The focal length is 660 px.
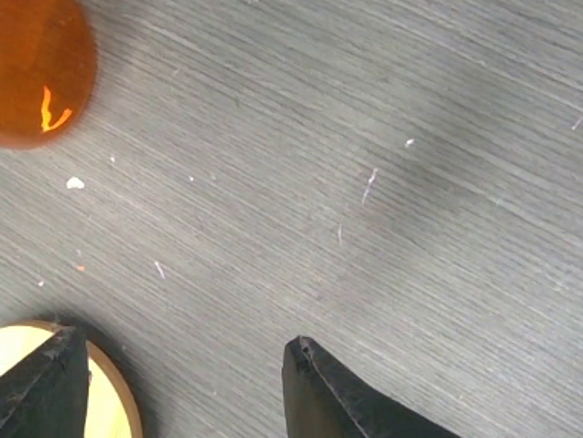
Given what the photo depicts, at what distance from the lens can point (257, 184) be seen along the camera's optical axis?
317 millimetres

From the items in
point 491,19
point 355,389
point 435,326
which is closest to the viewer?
point 355,389

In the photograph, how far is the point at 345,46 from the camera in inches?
11.71

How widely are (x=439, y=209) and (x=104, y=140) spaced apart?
16.7 cm

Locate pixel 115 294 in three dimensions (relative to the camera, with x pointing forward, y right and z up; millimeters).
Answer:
(347, -95, -41)

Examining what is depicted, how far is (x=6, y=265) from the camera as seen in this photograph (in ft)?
1.196

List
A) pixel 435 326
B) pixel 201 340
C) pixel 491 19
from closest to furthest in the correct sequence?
pixel 491 19, pixel 435 326, pixel 201 340

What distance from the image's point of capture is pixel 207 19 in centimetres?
31.1

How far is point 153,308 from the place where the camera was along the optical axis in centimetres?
34.2

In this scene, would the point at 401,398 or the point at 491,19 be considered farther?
the point at 401,398

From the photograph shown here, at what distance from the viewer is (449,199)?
0.295 m

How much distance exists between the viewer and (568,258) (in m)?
0.287

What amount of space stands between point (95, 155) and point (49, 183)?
1.33 inches

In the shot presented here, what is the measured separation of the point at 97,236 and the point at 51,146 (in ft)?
0.178

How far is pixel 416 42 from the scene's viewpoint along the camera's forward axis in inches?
11.40

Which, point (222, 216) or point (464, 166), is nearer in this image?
point (464, 166)

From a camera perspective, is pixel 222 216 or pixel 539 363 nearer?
pixel 539 363

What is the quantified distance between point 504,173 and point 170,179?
152 millimetres

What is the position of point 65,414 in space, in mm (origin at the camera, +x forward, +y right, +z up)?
(117, -42, -36)

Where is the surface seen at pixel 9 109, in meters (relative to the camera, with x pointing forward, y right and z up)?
(0.283, -0.125, 0.049)

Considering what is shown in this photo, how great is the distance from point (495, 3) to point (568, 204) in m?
0.085

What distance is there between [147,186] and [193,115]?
0.142 feet

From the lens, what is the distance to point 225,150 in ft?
1.045
